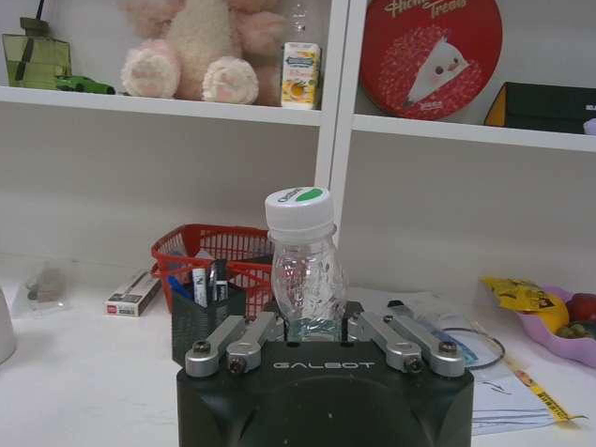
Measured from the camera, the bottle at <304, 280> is 166 millimeters away.
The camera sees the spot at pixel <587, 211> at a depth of 663 millimeters.
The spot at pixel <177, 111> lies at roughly 432 millimeters from the camera.
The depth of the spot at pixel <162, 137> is 671 millimeters.
